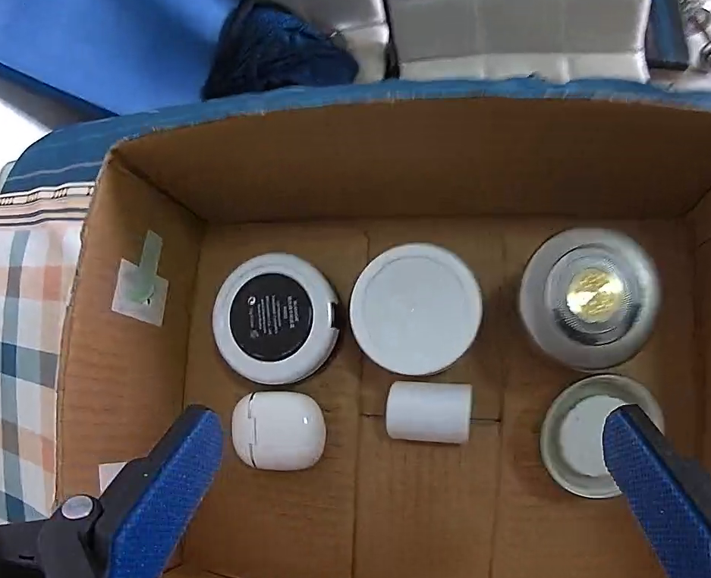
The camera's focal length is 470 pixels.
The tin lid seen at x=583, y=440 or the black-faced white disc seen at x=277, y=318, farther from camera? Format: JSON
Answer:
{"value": "black-faced white disc"}
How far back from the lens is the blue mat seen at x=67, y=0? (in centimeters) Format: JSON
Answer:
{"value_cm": 44}
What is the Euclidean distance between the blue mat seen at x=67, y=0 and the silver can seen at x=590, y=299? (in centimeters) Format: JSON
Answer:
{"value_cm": 68}
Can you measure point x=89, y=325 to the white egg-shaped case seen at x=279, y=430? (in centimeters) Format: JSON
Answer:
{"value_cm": 12}
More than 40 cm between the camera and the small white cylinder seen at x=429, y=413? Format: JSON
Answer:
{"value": false}
